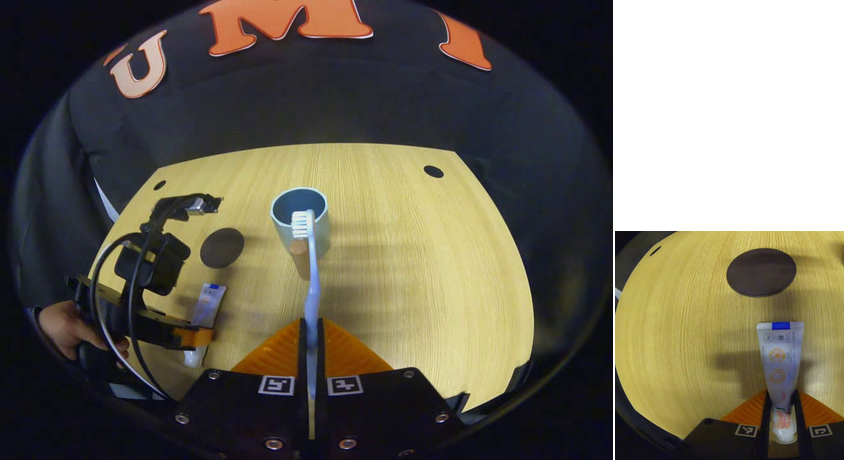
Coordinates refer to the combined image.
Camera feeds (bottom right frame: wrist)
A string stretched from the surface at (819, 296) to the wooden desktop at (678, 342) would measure eight inches.
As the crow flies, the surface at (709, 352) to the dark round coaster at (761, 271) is five inches.
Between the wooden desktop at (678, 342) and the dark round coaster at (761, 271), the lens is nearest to the dark round coaster.
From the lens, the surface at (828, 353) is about four inches away.
